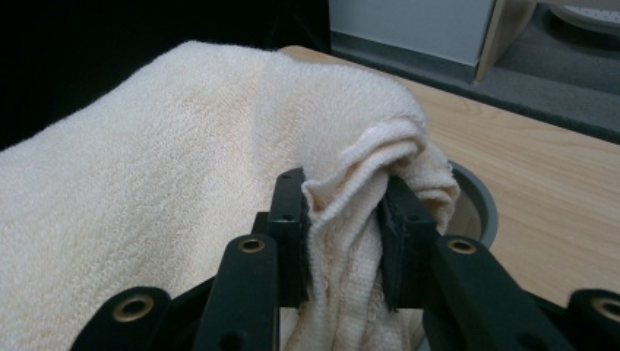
> Which one is less deep in the scene, point (534, 136) or point (218, 212)?
Point (218, 212)
> Which one is less deep in the scene, point (218, 240) or point (106, 21)?
Point (218, 240)
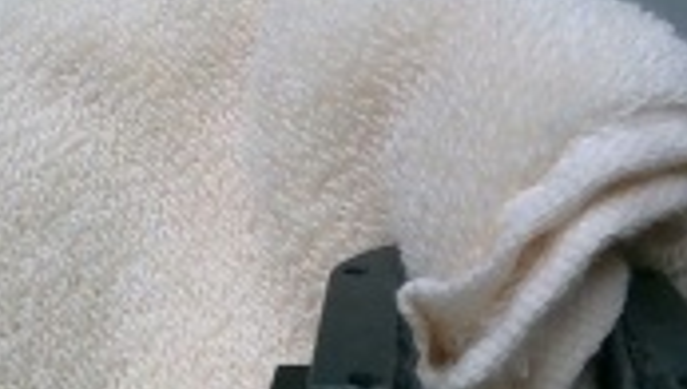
> Which one is less deep in the scene, point (160, 73) or point (605, 105)?
Point (605, 105)
> Which one is less deep in the scene, point (109, 319) or point (470, 343)?
Point (470, 343)
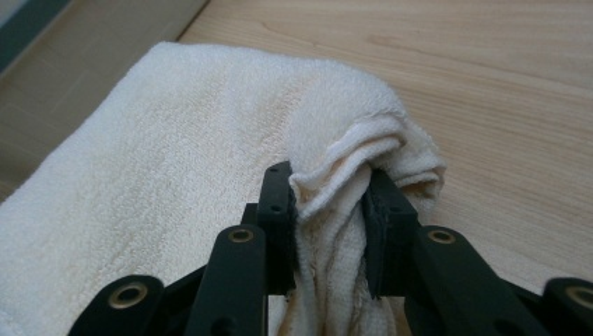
> Which one is less deep in the scene, point (519, 55) or point (567, 290)?
Point (567, 290)
> Which one is less deep in the scene, point (95, 105) or point (504, 41)?
Point (504, 41)
